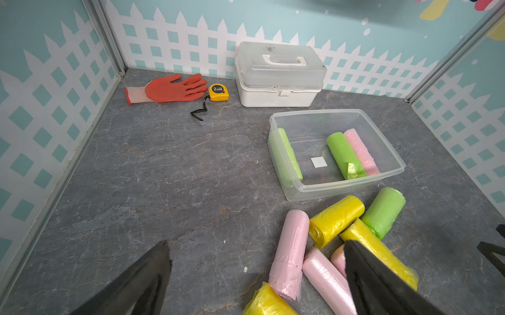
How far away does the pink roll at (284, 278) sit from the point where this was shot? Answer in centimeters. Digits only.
28.0
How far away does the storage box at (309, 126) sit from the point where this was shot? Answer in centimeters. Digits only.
49.8
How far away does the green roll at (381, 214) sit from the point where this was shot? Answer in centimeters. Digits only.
38.6
